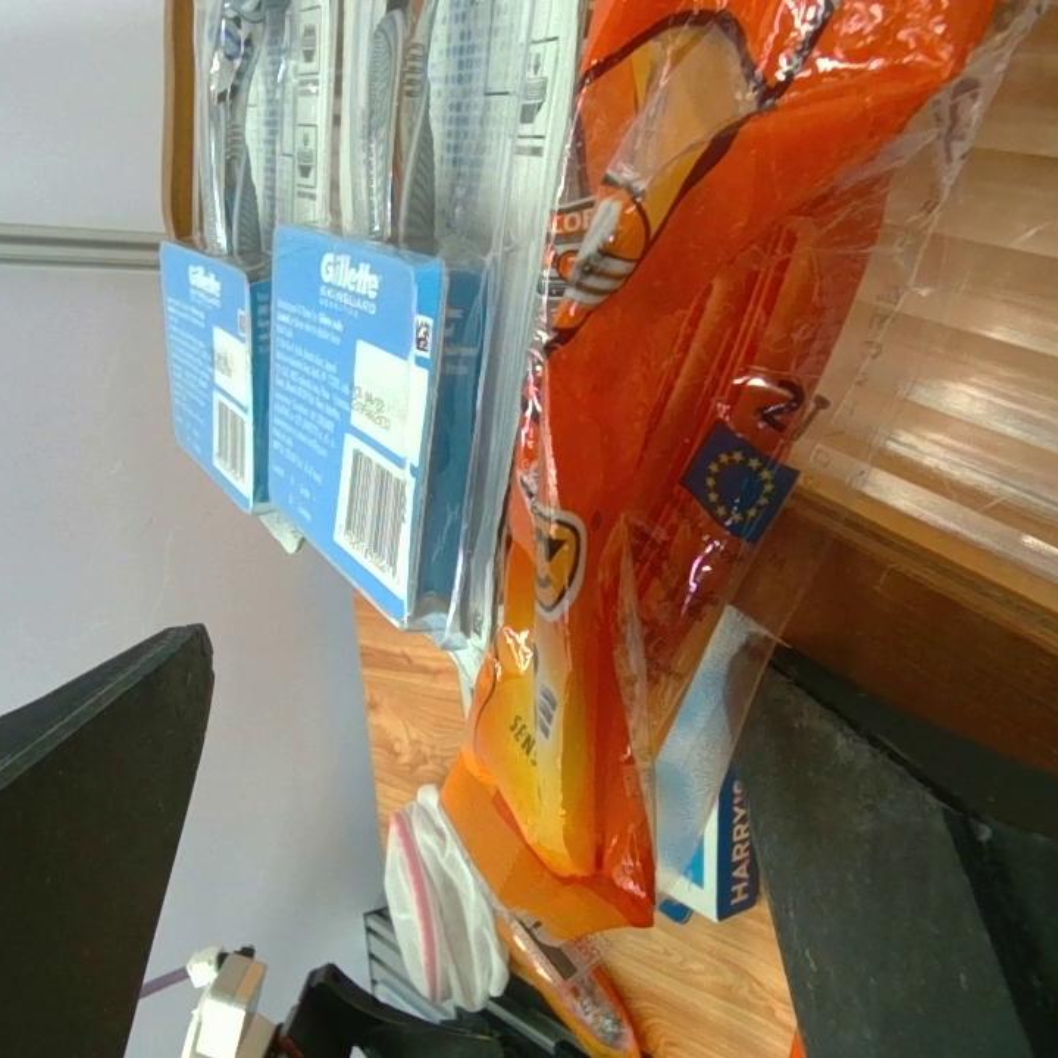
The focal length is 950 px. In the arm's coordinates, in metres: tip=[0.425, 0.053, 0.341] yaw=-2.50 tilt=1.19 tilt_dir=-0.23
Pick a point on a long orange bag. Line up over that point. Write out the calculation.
Long orange bag: pixel (751, 97)
Spot straight below the gripper: (604, 616)
Gap right in the picture ≈ 0.061 m
Gap up in the picture ≈ 0.063 m
Picture right, in the arm's axes = (cos(yaw), sin(yaw)) = (cos(-2.50), sin(-2.50)) = (-0.801, -0.598)
Picture up, in the arm's axes = (-sin(yaw), cos(yaw)) = (0.598, -0.801)
Move = gap right × picture right + gap up × picture up = 0.061 × (-0.801, -0.598) + 0.063 × (0.598, -0.801) = (-0.011, -0.087) m
Goal = tip + move = (0.425, 0.053) + (-0.011, -0.087) = (0.414, -0.034) m
Length of the move = √((-0.011)² + (-0.087)²) = 0.088 m
Lined up before the move (within 0.02 m)? 0.088 ≥ 0.02, so no
